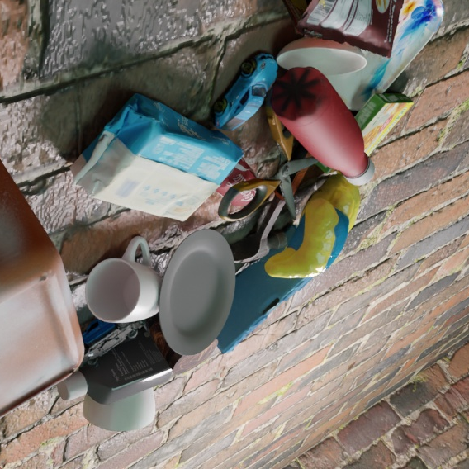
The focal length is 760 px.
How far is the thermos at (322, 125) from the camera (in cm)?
96.4
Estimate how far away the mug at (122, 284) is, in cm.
99.7
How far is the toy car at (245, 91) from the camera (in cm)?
87.9
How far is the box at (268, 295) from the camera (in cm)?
129.6
